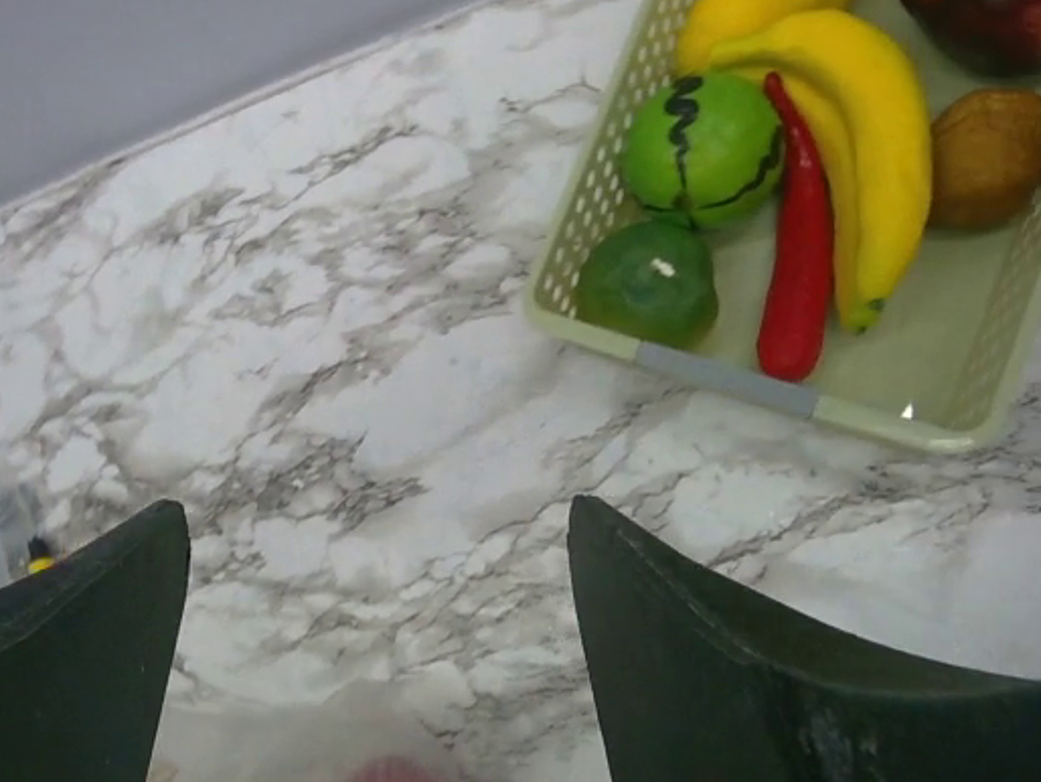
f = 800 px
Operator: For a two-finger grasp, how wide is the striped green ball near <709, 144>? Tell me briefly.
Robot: 3.1 inches
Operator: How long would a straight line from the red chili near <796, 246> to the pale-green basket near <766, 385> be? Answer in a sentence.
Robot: That's roughly 4.2 inches.
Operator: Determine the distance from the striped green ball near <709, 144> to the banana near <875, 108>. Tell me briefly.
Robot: Roughly 2.9 inches in a straight line.
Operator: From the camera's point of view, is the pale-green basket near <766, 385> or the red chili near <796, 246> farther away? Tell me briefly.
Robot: The red chili, I'd say.
